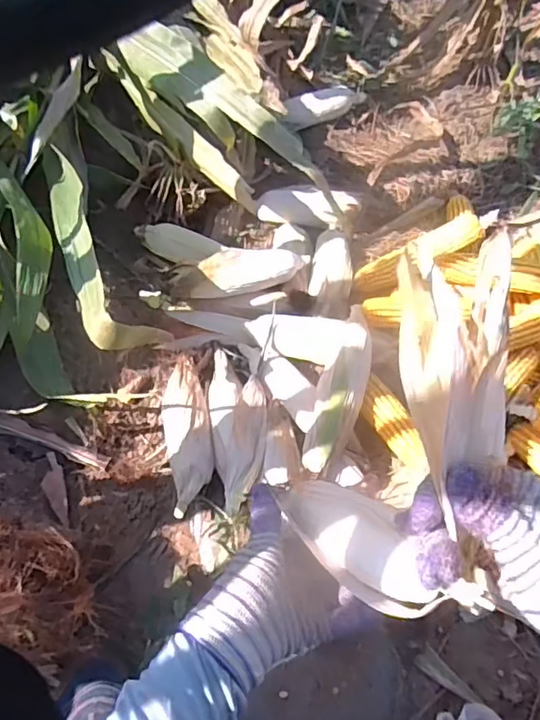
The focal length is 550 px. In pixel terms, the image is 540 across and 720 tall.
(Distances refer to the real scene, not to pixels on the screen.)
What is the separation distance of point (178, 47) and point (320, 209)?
33.5 cm

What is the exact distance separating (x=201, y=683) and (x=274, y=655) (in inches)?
2.37

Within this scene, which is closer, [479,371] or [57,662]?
[479,371]

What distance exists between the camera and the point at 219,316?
87.2 centimetres

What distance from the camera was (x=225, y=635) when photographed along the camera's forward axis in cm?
37.1

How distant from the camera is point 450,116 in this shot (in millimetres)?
1121

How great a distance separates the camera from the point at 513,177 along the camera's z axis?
3.384 ft

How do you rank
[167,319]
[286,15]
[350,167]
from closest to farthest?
[167,319], [350,167], [286,15]

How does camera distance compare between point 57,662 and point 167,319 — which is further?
point 167,319

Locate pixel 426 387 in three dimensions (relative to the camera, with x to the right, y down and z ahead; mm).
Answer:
(83, 15, 295)

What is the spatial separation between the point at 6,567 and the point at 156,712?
0.343 metres

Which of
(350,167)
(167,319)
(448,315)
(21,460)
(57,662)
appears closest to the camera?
(448,315)

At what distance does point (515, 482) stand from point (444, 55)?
1.093m

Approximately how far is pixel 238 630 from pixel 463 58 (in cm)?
117.2

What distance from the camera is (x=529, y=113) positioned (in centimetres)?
107.8

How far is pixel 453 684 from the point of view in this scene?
636mm

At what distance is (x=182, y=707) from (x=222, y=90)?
2.568ft

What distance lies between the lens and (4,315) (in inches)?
31.75

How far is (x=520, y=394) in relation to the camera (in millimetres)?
741

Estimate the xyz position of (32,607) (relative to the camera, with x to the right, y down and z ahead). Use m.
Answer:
(-0.253, 0.265, 0.592)

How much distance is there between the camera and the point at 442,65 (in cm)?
114.4

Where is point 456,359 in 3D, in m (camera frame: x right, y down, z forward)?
(0.095, 0.000, 0.283)

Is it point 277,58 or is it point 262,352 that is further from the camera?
point 277,58
